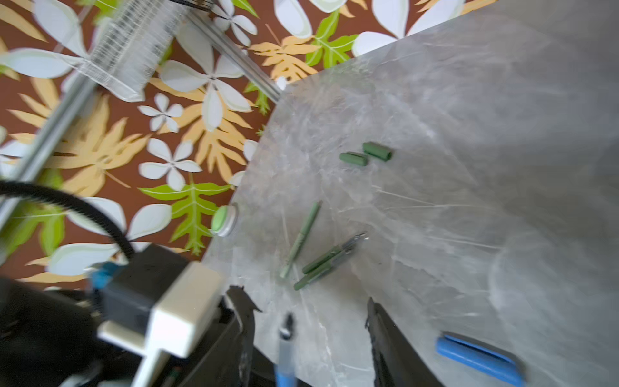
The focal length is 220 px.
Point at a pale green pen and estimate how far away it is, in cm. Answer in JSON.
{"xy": [308, 223], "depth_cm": 39.1}
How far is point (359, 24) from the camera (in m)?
0.445
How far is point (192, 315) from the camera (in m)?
0.101
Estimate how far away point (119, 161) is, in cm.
55.5
